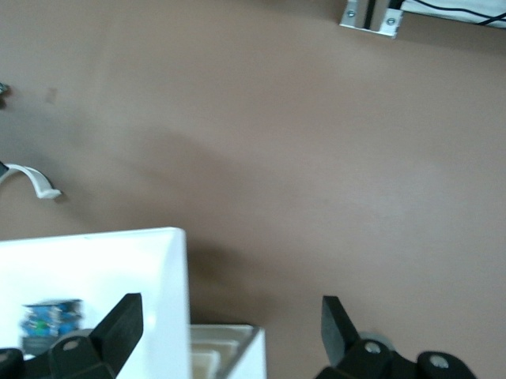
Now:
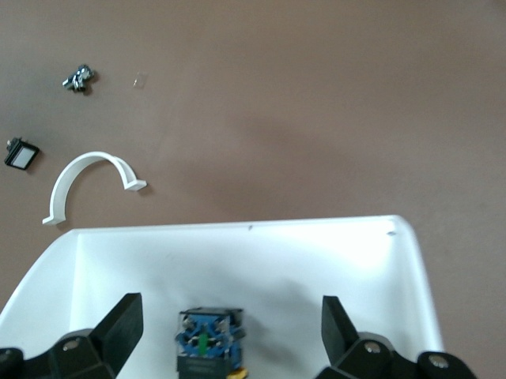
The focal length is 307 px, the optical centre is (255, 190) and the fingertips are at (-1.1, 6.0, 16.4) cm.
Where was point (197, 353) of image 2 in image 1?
[35, 334]
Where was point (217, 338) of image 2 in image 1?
[50, 322]
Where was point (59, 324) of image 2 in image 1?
out of view
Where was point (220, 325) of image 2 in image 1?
[52, 313]
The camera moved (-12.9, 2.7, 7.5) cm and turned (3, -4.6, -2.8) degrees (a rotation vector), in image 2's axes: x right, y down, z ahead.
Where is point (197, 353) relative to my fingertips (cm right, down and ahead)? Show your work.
Match in image 1: (35, 334)
Lens distortion: small
Corrected for the turn = (35, 334) rotated by (-3, 4.6, 2.8) degrees = (59, 336)
Parallax in x = 59 − 197 = -138 px
Pixels from centre = 59 − 255 = -196 px
Depth = (focal length × move right − pixels from centre × move ahead) ÷ parallax = (307 × (-12.9) − (-196) × 7.5) ÷ (-138) = (-3960.3 − (-1470)) ÷ (-138) = -2490.3 ÷ (-138) = 18.0 cm
Right of the camera = (x − centre x) × depth ÷ focal length = (197 − 255) × 18.0 ÷ 307 = -3.4 cm
Down from the camera = (y − centre y) × depth ÷ focal length = (353 − 190) × 18.0 ÷ 307 = 9.6 cm
From the fingertips = (right, down, depth) − fingertips = (-3.4, 9.6, 18.0) − (-1.1, 6.0, 16.4) = (-2.3, 3.6, 1.6) cm
If I closed now, would that point be between the fingertips? no
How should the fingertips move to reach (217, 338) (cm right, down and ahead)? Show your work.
Match in image 1: (50, 322)
Lens distortion: small
Corrected for the turn = (50, 322) rotated by (-3, 4.6, 2.8) degrees = (74, 325)
Parallax in x = 74 − 217 = -143 px
Pixels from centre = 74 − 255 = -181 px
Depth = (focal length × move right − pixels from centre × move ahead) ÷ parallax = (307 × (-12.9) − (-181) × 7.5) ÷ (-143) = (-3960.3 − (-1357.5)) ÷ (-143) = -2602.8 ÷ (-143) = 18.2 cm
Right of the camera = (x − centre x) × depth ÷ focal length = (217 − 255) × 18.2 ÷ 307 = -2.3 cm
Down from the camera = (y − centre y) × depth ÷ focal length = (338 − 190) × 18.2 ÷ 307 = 8.8 cm
From the fingertips = (right, down, depth) − fingertips = (-2.3, 8.8, 18.2) − (-1.1, 6.0, 16.4) = (-1.2, 2.8, 1.8) cm
If I closed now, would that point be between the fingertips? no
